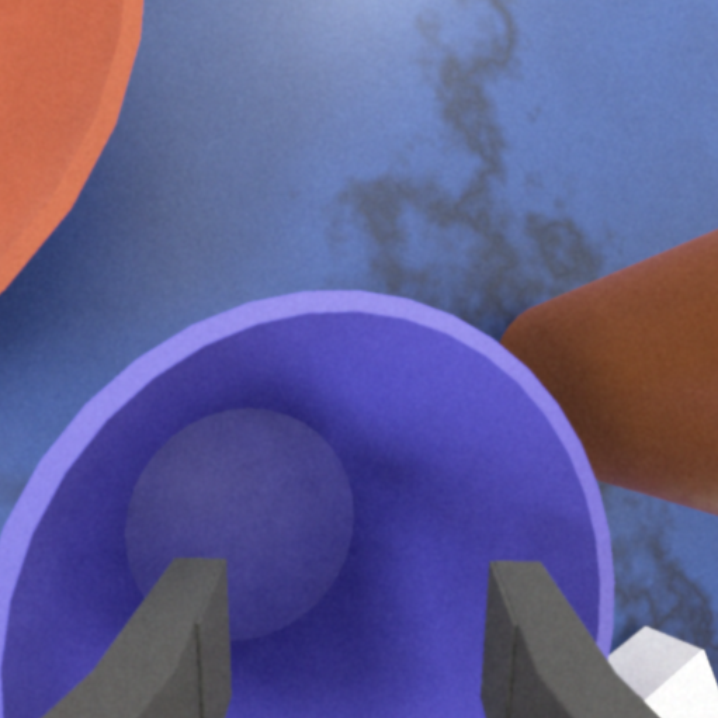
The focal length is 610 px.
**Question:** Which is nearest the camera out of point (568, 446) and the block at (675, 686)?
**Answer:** Point (568, 446).

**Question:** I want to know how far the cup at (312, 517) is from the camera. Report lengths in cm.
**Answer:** 16.2 centimetres.

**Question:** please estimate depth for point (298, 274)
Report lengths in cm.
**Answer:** 17.0 centimetres.

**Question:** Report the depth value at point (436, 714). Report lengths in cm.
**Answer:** 11.4 centimetres.

